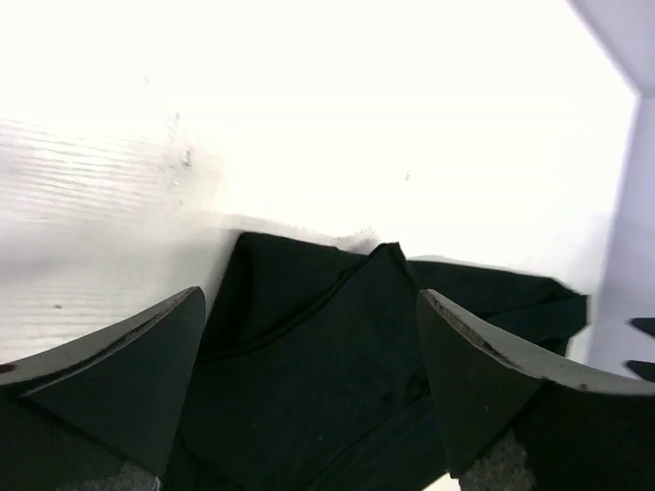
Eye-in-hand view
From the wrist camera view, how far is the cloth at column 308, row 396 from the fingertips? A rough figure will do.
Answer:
13 centimeters
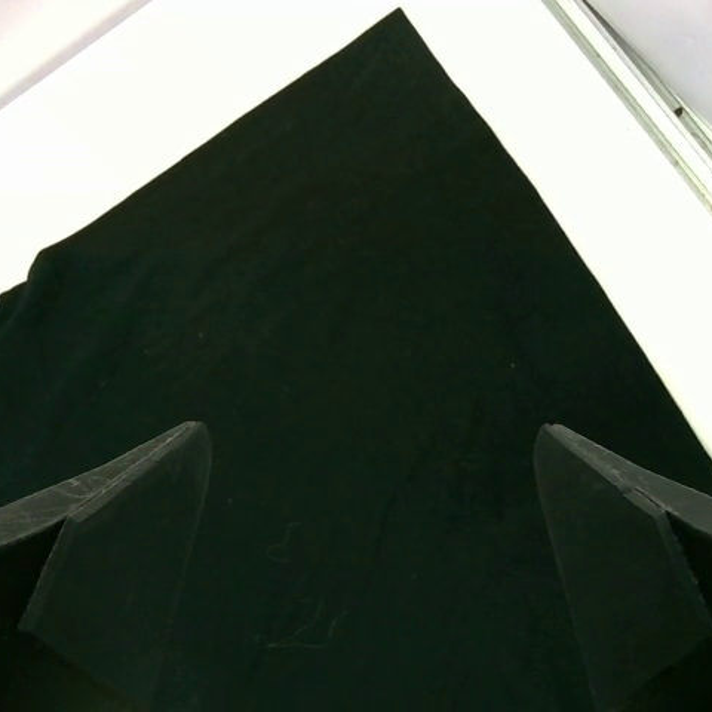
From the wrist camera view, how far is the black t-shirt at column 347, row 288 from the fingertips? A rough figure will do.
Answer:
29 centimeters
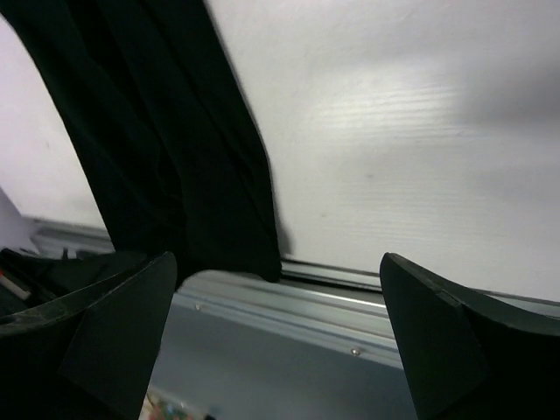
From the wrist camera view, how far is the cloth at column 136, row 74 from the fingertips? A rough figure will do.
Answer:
22 centimeters
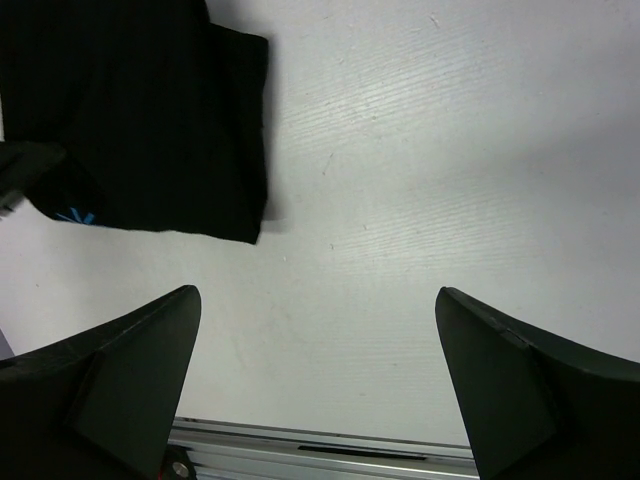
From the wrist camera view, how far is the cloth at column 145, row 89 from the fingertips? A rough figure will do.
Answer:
32 centimeters
